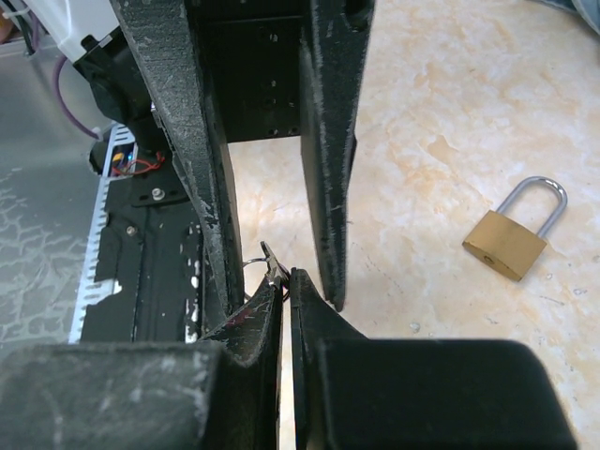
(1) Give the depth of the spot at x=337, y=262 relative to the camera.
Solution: 10.3 cm or so.
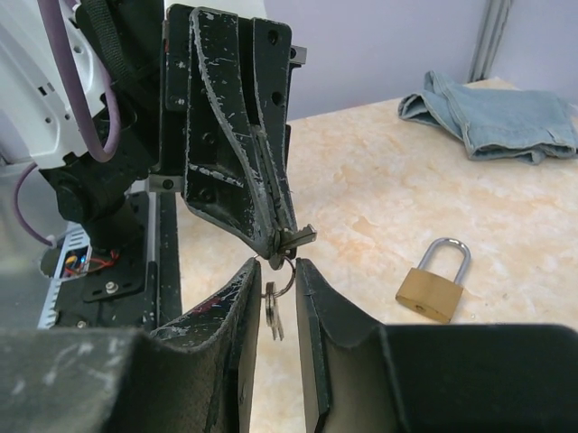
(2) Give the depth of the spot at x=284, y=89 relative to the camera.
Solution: 17.8 cm or so.
